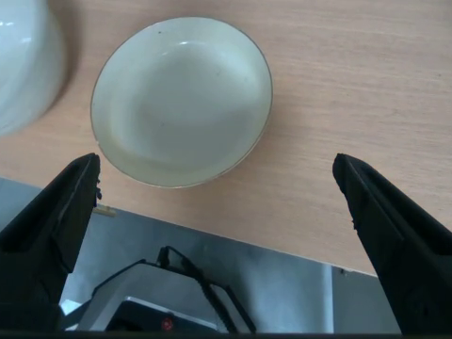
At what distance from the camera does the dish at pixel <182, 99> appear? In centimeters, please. About 26.4 centimeters
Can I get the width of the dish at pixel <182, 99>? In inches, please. About 5.8 inches
